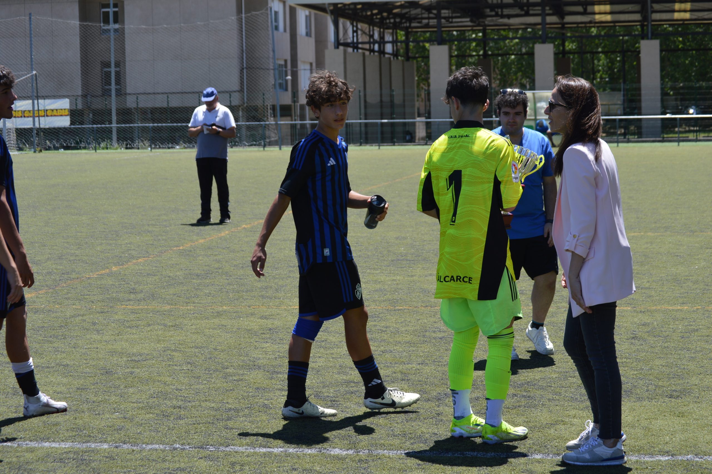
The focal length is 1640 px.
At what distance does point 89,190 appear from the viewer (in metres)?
36.2

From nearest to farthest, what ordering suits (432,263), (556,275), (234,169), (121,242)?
(556,275), (432,263), (121,242), (234,169)

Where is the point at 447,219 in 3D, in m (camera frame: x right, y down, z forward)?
(0.45, -0.09, 8.05)

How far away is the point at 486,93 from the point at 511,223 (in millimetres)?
3153

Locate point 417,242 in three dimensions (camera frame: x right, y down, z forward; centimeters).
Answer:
(80, 8, 2109)

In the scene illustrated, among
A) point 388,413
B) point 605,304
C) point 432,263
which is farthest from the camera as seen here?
point 432,263

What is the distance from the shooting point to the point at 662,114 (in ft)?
243

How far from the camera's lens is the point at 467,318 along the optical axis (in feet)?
26.9

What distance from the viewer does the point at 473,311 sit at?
8.06 meters

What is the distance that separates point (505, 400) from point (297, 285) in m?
7.94

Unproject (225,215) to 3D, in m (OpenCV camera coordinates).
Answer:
(-2.03, -0.34, 25.52)

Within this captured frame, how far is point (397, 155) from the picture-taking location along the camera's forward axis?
58.5m

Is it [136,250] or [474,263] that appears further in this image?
[136,250]

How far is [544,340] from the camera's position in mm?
11141

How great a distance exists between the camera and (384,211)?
8.99m

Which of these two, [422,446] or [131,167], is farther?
[131,167]

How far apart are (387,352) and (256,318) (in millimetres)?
2375

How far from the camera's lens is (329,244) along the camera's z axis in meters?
8.76

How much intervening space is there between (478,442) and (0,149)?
2784mm

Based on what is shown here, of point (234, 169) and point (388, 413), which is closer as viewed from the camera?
point (388, 413)

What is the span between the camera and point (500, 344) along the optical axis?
8031 mm

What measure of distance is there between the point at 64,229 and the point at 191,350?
1300 centimetres

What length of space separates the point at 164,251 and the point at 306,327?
11439 millimetres
